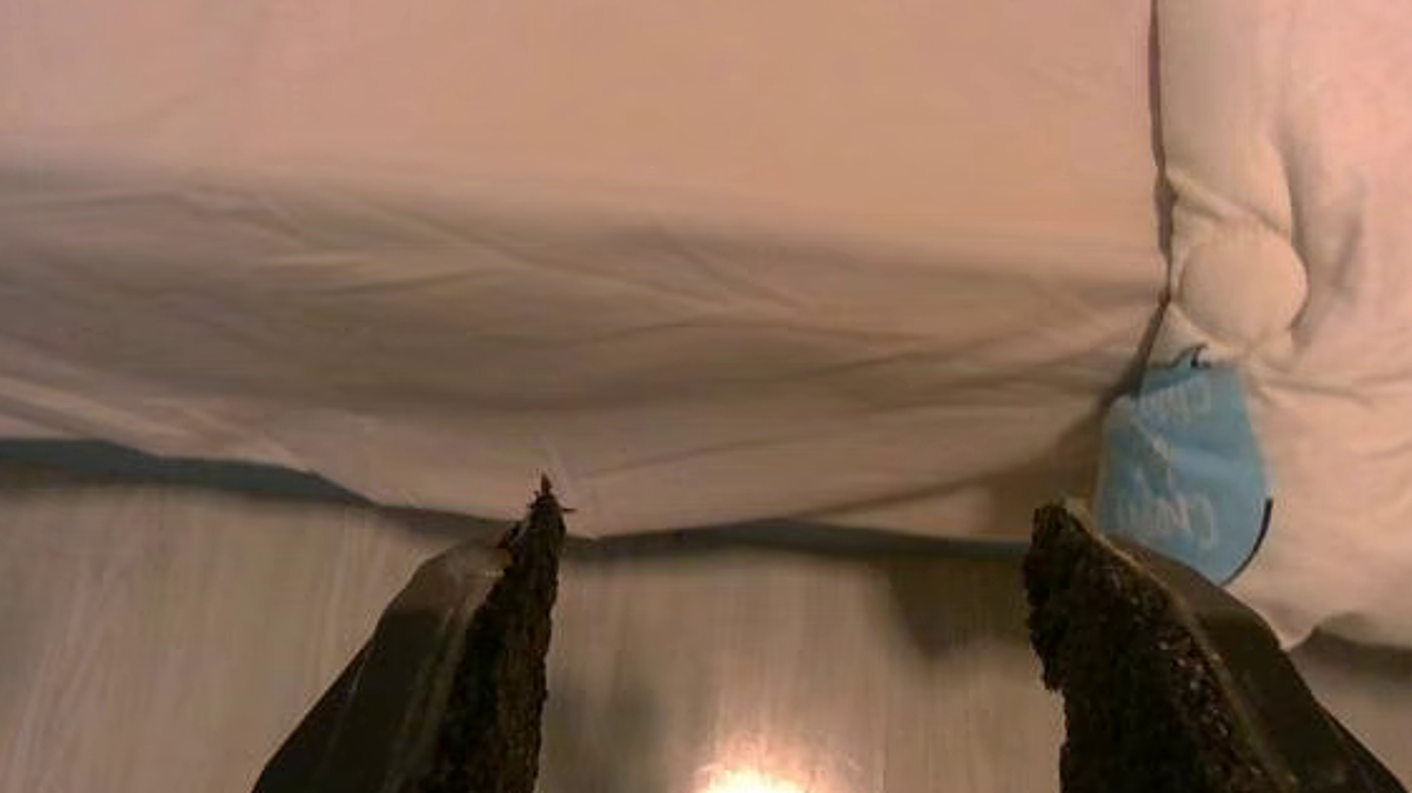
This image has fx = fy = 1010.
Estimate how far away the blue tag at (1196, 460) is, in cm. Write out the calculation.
True size ≈ 6.1 cm
Opposite edges: (1107, 418), (1273, 497)
Size in pixels = √((1273 - 1107)² + (497 - 418)²) = 184 px
Depth = focal length × true size / size in pixels = 1010 × 6.1 / 184 = 33.5 cm
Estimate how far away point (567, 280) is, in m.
0.36
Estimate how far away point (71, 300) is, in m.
0.40
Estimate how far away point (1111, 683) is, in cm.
9.0
